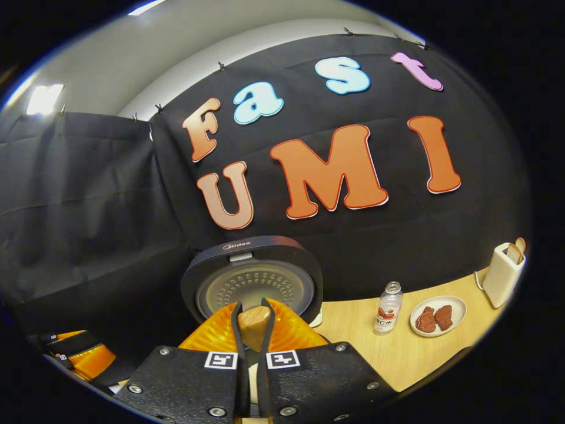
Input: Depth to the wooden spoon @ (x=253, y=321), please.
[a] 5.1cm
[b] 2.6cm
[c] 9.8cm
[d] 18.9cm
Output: c
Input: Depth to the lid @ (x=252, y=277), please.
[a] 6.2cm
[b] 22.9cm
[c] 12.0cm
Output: b
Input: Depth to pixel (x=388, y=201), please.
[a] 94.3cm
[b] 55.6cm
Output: b
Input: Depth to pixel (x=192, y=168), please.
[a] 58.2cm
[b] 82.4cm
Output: b
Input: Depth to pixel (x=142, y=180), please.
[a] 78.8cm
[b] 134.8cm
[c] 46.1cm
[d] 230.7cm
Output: a
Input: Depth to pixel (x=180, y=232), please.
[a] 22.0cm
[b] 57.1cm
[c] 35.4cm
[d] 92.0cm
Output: d
